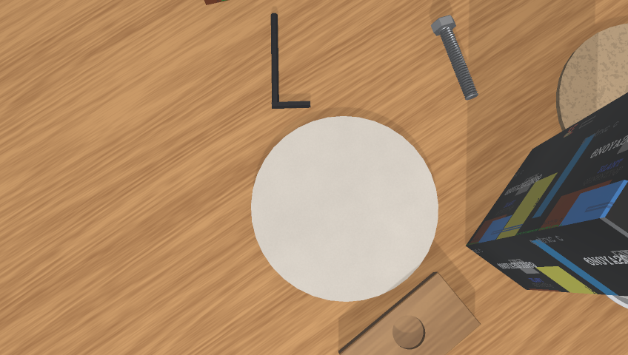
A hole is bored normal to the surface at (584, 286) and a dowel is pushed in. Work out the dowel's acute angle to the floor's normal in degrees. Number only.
90
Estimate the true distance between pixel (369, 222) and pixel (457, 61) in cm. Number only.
10.7
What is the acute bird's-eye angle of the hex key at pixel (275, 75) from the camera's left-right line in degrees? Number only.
88
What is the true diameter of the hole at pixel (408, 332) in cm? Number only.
1.7
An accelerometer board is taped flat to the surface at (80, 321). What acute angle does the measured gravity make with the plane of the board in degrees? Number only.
90
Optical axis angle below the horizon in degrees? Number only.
79
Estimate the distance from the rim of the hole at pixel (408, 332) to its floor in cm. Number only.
0.5
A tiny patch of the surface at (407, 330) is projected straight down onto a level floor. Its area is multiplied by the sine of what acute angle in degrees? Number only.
90
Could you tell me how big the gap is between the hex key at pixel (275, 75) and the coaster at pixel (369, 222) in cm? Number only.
0.9
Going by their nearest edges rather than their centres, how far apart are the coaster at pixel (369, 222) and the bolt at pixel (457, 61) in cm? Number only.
4.1
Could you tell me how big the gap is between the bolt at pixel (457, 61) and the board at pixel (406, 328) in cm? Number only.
10.0
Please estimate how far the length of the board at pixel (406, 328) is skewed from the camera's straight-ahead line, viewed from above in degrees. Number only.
54
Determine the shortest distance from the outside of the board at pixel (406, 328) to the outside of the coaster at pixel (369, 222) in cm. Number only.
0.7
